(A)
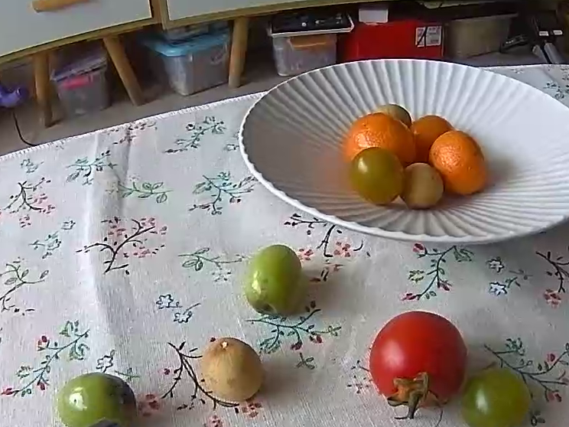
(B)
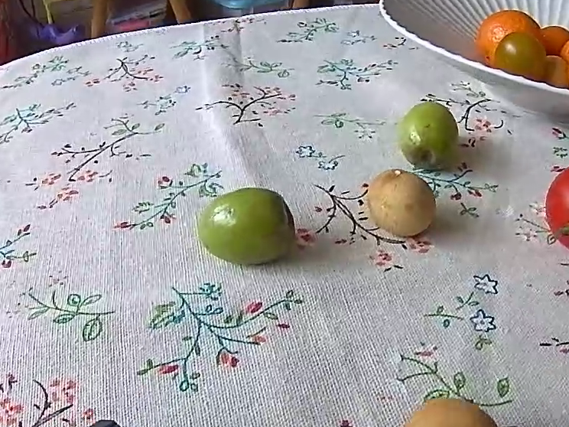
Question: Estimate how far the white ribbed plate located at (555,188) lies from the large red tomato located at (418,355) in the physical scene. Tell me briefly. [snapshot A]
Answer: Around 142 mm.

